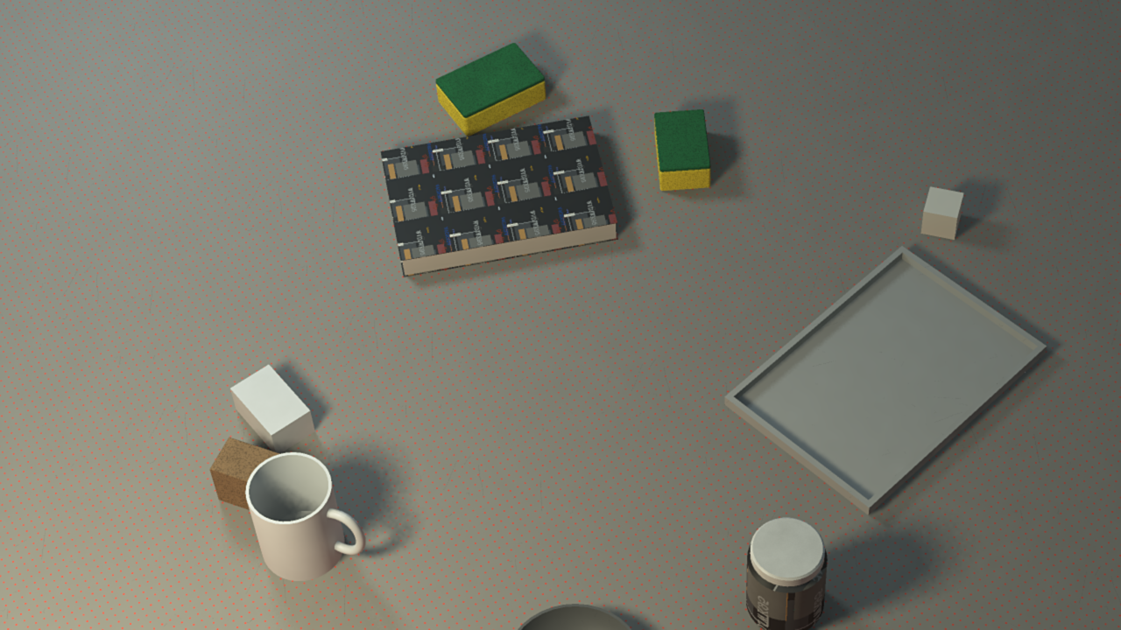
the point at x=404, y=237 camera depth: 8.7 ft
depth to the jar near x=786, y=575: 7.4 ft
distance between the point at x=404, y=237 and the sponge near x=682, y=150: 1.1 ft
